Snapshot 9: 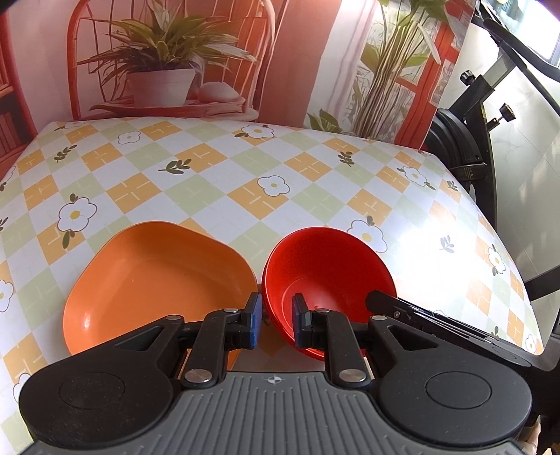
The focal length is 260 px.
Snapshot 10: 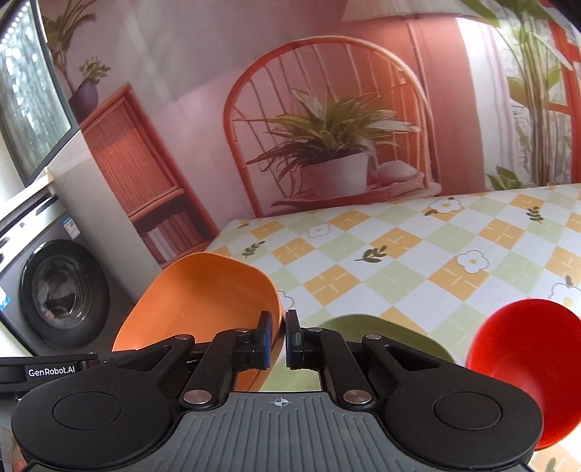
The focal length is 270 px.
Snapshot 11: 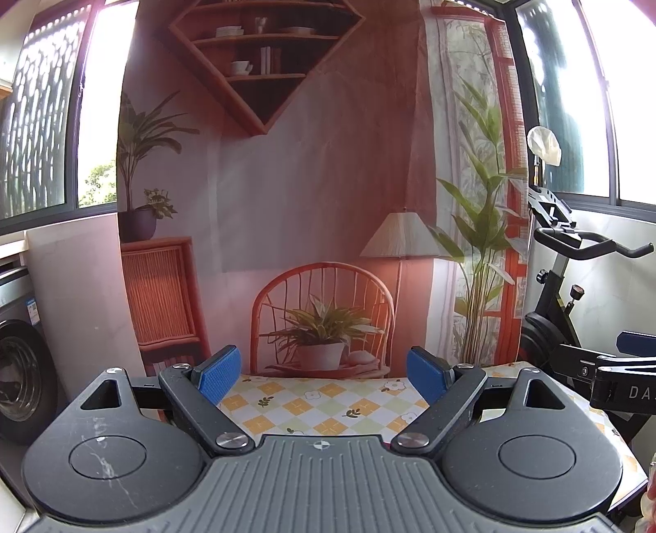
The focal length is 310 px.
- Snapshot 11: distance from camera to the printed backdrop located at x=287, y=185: 73.1cm.
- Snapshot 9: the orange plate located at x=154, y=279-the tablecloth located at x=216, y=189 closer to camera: The orange plate.
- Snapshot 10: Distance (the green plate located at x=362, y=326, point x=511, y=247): 23.8cm.
